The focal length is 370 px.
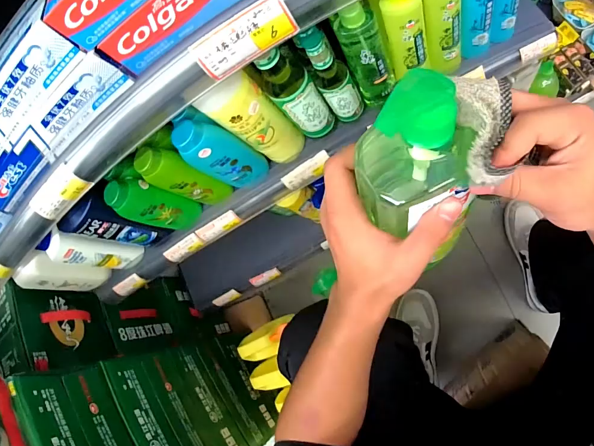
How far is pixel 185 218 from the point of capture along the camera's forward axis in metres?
0.53

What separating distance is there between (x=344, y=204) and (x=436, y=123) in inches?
3.66

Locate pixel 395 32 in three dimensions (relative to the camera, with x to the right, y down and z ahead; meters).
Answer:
(0.093, -0.192, 0.325)

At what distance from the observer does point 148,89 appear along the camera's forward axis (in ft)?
0.82

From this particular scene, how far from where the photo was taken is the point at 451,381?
72.1cm

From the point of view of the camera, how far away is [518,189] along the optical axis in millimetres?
198

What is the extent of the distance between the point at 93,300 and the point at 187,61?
22.87 inches

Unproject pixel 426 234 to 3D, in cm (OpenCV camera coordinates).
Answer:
(8.7, 0.8, 23.6)

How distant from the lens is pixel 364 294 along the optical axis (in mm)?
287

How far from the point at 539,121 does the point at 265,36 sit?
0.626 feet

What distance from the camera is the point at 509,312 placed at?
73.1 cm

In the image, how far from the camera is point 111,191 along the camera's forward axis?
0.40 meters

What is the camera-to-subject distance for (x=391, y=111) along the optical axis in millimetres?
181

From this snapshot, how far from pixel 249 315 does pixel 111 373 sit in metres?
0.49

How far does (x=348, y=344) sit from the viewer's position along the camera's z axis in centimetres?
30.8

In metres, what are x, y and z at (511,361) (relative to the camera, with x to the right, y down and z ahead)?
(0.379, 0.267, 0.558)

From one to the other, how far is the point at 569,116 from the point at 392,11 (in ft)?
0.68
